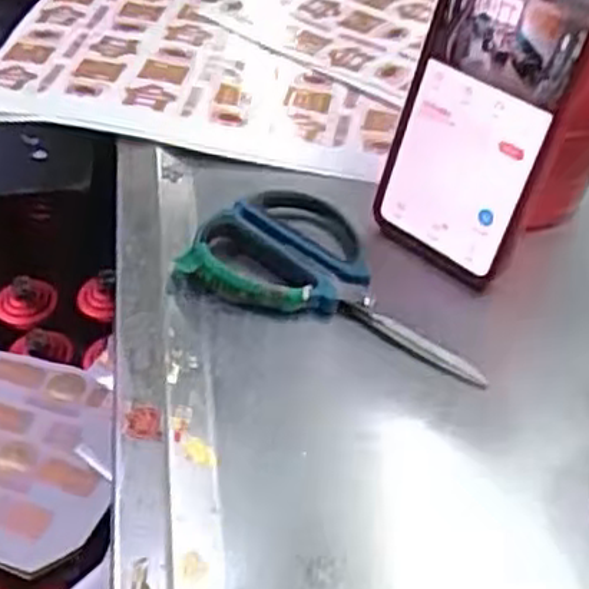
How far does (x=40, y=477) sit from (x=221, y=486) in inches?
20.88

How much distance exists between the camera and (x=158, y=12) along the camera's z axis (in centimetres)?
70.6

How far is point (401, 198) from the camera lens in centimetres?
52.5

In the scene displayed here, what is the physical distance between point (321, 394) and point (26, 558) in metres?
0.477

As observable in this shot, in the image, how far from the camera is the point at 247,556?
373 mm

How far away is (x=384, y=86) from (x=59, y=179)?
667mm

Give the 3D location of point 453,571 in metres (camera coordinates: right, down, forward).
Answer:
(0.062, 0.109, 0.378)

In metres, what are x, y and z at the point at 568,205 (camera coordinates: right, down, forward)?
(0.146, -0.047, 0.543)

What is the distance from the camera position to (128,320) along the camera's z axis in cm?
46.1

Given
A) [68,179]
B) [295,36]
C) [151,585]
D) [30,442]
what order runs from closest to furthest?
[151,585] → [295,36] → [30,442] → [68,179]

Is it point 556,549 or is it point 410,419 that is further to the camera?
point 410,419

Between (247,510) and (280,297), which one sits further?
(280,297)

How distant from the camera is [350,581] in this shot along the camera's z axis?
369 millimetres

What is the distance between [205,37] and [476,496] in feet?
1.348

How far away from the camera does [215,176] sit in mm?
565

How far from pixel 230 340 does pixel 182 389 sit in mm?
42

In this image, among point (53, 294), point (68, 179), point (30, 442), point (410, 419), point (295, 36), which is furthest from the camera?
point (68, 179)

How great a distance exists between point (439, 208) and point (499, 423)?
125 millimetres

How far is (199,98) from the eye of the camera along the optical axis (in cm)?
61.7

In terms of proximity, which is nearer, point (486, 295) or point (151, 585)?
point (151, 585)

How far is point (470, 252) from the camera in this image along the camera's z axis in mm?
506

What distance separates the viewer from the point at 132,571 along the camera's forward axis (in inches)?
14.18

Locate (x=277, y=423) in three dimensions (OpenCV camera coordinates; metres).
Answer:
(-0.008, 0.058, 0.431)
